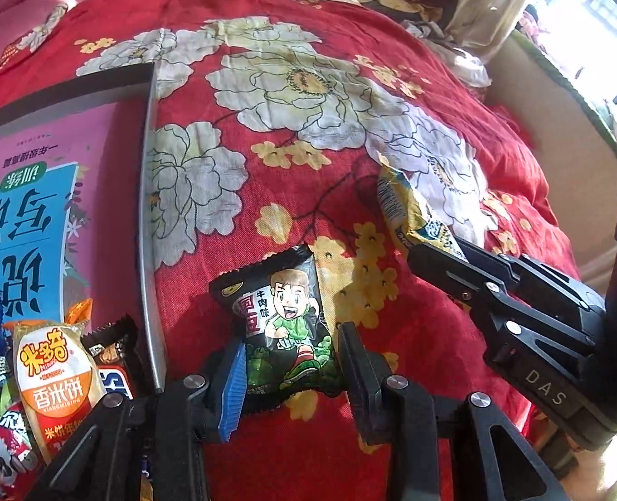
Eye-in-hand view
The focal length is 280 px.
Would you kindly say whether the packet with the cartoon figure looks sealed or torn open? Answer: The packet with the cartoon figure looks sealed.
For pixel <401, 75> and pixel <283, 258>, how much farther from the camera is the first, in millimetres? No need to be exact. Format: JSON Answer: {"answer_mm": 176}
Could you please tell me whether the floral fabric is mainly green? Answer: No, it isn't.
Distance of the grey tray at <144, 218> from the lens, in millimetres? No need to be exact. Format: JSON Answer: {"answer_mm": 116}
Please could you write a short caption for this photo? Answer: Robotic grippers handle small snack packets over a floral cloth beside an open container.
